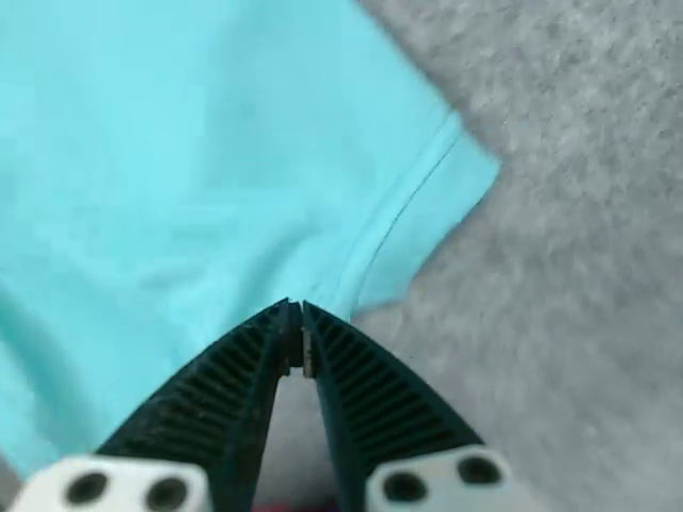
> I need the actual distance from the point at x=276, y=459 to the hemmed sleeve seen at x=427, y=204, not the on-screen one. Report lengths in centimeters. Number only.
13.8
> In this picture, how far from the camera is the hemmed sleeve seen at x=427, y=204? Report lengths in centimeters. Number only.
17.6
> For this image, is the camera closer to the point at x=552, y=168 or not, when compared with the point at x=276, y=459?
yep
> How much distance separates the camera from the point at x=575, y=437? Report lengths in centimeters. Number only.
22.5
